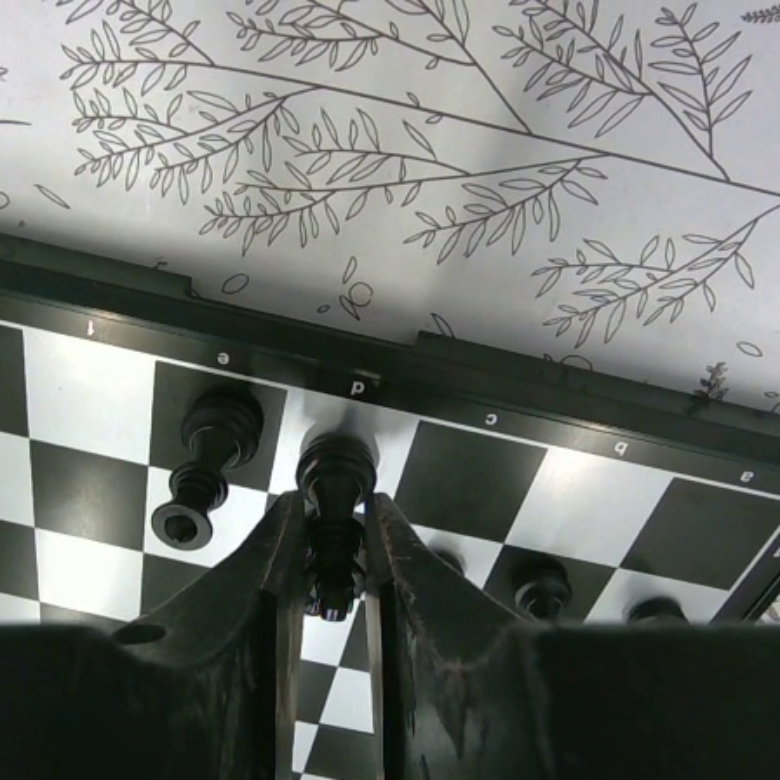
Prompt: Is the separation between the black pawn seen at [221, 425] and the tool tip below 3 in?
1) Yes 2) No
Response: 1

